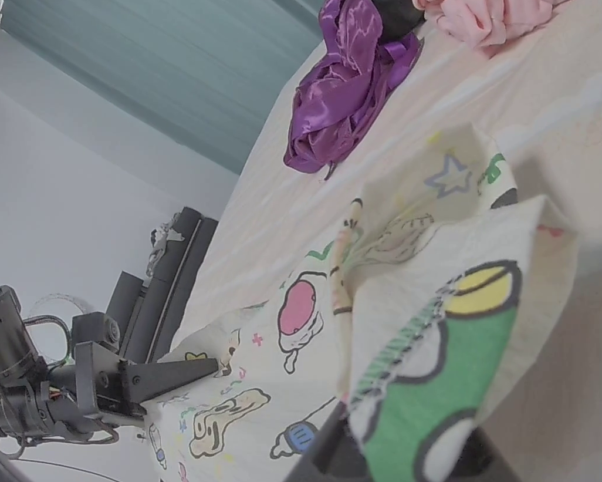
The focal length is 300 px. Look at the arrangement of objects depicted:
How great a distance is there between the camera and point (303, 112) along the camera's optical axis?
1.072 ft

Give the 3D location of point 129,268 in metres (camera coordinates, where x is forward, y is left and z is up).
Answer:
(2.386, 1.370, -0.236)

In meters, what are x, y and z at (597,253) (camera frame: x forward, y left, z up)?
(0.074, -0.103, -0.008)

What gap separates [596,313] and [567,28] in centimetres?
16.0

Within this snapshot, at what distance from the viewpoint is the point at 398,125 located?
0.806 feet

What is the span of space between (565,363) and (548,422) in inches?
0.85

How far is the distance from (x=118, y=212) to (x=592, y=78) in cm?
285.0

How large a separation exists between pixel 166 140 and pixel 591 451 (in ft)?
9.150

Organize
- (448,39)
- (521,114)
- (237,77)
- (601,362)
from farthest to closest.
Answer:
(237,77) → (448,39) → (521,114) → (601,362)

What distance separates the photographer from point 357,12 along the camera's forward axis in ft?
1.025

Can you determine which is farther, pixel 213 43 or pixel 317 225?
pixel 213 43

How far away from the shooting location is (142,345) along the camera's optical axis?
2.017m

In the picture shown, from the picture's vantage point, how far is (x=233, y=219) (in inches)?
31.08

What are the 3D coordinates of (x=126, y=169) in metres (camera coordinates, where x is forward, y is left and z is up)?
(2.220, 1.346, 0.490)

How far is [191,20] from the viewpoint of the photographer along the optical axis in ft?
4.959

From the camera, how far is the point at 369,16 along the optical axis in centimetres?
30.0

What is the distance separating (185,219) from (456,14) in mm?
2432

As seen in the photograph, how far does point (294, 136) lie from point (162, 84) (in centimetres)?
214.7

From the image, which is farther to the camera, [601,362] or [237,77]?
[237,77]

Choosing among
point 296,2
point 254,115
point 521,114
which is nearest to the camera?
point 521,114

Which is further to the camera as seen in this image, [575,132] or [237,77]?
[237,77]

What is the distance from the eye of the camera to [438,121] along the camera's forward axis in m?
0.192

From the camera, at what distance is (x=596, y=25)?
8.4 cm
